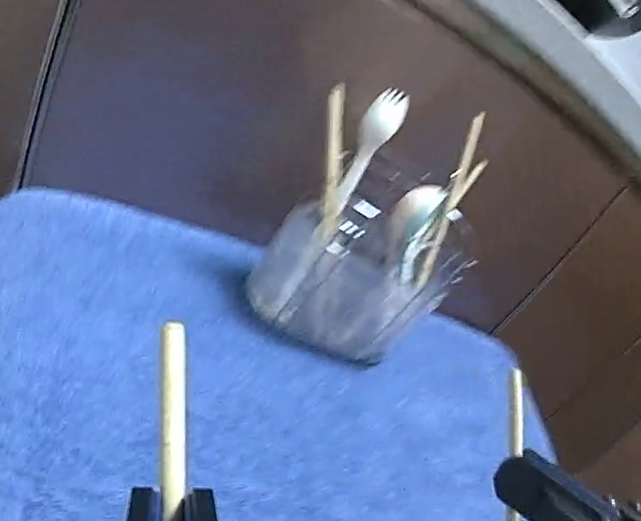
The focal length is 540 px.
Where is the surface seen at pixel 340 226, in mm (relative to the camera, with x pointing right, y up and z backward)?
(15, 25, -395)

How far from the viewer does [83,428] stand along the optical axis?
0.273 meters

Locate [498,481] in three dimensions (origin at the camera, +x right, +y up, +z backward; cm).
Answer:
(7.1, -7.7, -18.3)

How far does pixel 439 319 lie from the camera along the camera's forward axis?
0.595 meters

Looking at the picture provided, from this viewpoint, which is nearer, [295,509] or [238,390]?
[295,509]

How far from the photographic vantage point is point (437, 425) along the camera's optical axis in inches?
17.94

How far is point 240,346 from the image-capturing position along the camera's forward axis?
1.287 feet

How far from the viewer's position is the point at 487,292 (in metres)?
0.612

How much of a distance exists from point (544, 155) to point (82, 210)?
0.429 m

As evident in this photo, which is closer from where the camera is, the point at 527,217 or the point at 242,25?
the point at 242,25

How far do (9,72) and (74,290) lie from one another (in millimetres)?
181

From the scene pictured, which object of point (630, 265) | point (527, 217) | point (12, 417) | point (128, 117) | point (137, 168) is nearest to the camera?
point (12, 417)

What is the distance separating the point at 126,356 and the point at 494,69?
0.374 m

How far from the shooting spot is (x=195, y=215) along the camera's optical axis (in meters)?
0.473

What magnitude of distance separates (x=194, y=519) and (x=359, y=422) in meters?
0.320

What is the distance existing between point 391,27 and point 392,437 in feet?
1.042

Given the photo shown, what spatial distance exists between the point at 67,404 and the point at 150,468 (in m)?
0.062

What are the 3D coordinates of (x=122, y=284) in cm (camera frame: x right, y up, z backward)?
(-14.3, -1.6, -37.2)

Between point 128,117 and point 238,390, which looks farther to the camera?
point 128,117

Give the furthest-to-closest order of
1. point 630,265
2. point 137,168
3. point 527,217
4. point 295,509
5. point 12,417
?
1. point 630,265
2. point 527,217
3. point 137,168
4. point 295,509
5. point 12,417

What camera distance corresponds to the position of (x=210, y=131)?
1.385ft

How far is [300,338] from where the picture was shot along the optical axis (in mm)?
424

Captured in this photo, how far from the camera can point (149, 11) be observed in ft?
1.139
